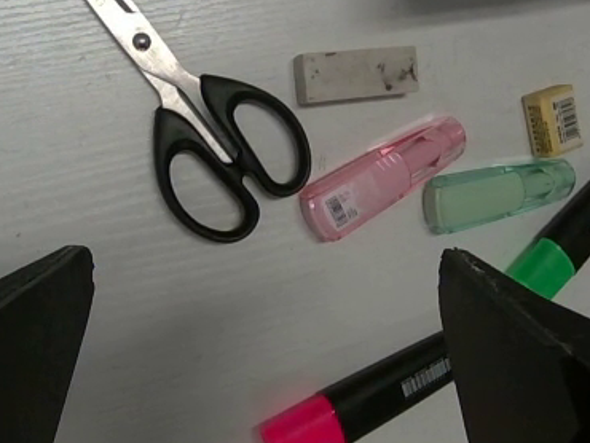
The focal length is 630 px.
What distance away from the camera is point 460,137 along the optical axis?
288mm

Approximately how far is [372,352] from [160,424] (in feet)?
0.335

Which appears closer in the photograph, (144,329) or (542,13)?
(144,329)

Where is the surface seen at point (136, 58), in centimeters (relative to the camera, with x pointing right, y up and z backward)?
(-6.2, 6.4, -23.9)

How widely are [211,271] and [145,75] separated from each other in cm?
8.5

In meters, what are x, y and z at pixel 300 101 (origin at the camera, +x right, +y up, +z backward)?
(0.002, 0.051, -0.264)

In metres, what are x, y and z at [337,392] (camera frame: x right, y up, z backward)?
(0.019, -0.077, -0.286)

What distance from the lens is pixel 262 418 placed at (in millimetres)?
285

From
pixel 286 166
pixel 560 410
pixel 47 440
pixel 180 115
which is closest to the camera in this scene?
pixel 560 410

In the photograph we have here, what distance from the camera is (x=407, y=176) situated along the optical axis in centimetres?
27.9

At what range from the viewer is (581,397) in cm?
7.9

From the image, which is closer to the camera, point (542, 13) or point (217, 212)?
point (217, 212)

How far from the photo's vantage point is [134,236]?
25.2 centimetres

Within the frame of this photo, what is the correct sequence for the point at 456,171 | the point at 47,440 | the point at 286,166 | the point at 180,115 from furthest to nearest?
the point at 456,171 > the point at 286,166 > the point at 180,115 > the point at 47,440

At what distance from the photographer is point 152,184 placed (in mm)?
251

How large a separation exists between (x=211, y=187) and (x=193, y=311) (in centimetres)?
5.3

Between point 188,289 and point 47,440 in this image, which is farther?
point 188,289

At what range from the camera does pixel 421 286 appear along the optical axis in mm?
305

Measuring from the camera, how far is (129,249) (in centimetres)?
25.2

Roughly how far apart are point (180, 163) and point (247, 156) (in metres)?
0.027

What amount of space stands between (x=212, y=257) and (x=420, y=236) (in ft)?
0.331

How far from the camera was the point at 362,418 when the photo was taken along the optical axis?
0.286 metres

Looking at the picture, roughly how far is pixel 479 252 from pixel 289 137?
11.7 cm
